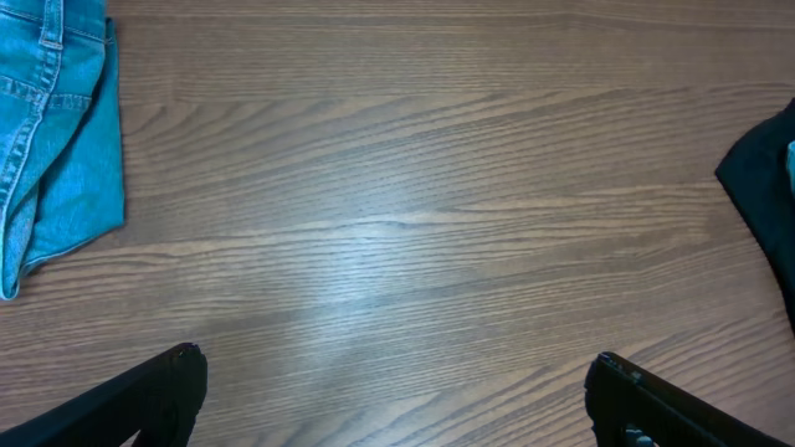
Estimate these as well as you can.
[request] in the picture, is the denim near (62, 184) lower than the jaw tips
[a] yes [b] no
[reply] [b]
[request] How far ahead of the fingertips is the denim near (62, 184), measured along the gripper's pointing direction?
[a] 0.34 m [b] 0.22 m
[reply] [b]
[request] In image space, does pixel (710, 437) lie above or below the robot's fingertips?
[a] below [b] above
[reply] [a]
